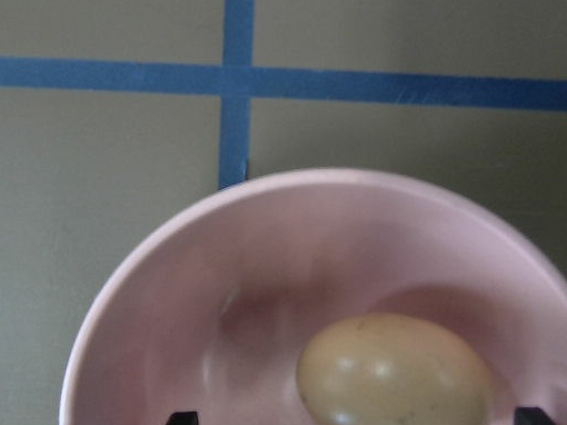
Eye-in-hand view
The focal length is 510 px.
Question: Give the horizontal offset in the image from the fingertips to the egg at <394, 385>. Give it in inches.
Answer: Around 0.4 in to the right.

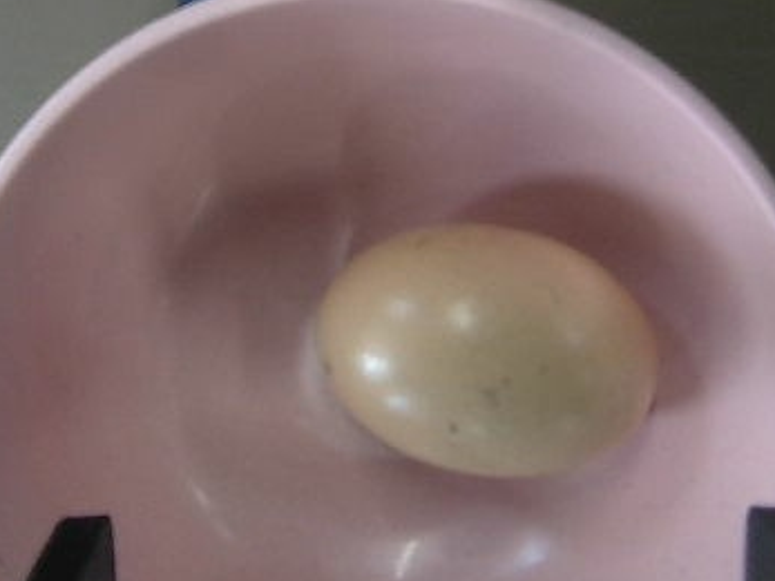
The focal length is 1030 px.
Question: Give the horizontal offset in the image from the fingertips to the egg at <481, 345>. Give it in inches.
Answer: Around 0.4 in to the right.

